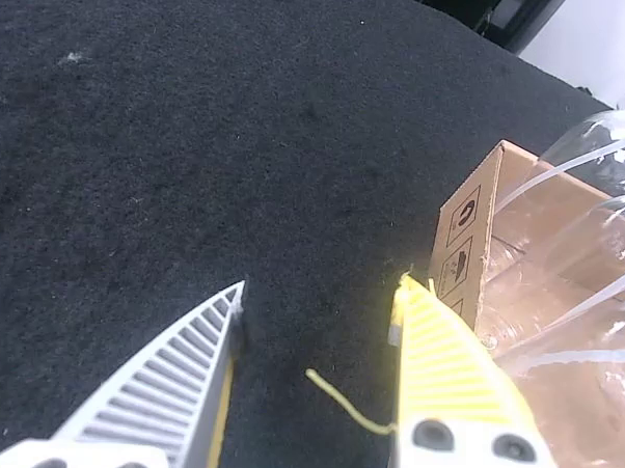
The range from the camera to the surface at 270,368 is 0.18 m.
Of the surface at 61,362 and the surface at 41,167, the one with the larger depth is the surface at 41,167.
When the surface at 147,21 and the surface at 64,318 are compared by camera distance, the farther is the surface at 147,21.
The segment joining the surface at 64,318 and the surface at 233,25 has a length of 0.20 m.
